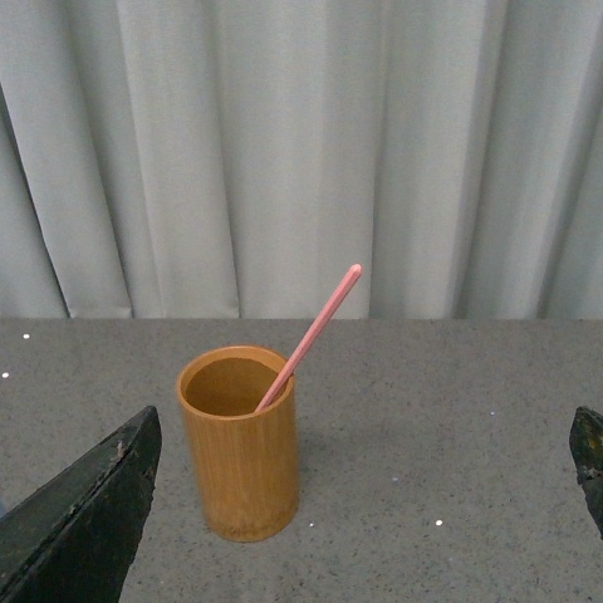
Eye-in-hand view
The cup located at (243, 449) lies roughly 10in from the fingertips.
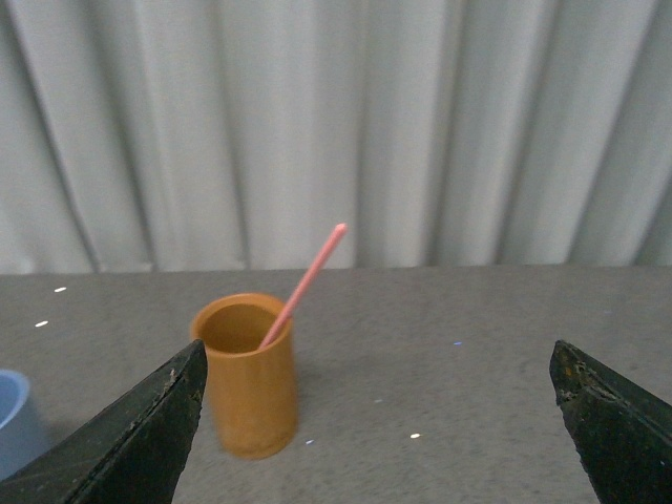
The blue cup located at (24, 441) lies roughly 13in from the fingertips.
